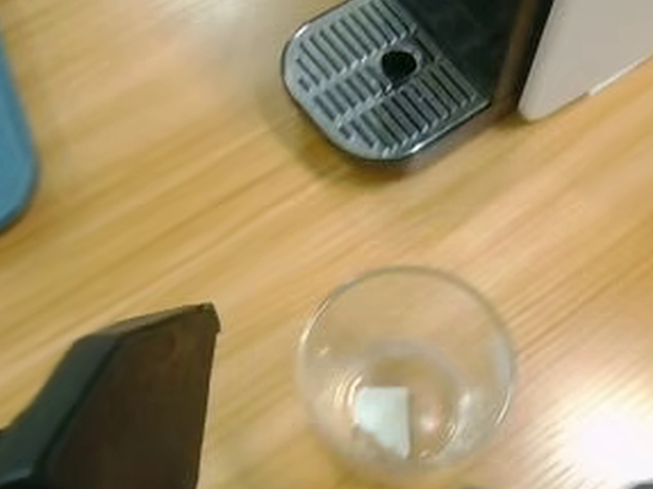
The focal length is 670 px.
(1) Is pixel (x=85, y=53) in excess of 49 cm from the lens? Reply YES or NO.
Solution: NO
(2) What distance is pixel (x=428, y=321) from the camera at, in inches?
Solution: ~12.1 in
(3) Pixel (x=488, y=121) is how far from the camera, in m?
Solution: ~0.340 m
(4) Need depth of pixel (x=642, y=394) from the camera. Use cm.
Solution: ~28.8 cm
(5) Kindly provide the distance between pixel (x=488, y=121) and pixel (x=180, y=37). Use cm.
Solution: ~15.8 cm
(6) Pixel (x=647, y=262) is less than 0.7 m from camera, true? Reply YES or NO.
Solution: YES
